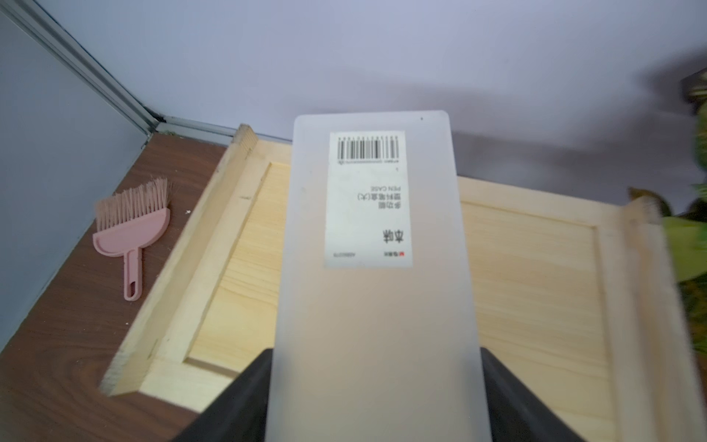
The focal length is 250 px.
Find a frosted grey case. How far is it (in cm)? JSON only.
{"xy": [376, 361], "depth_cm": 7.6}
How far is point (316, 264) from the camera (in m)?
0.09
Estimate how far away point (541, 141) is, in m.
0.33
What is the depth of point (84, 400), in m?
0.34
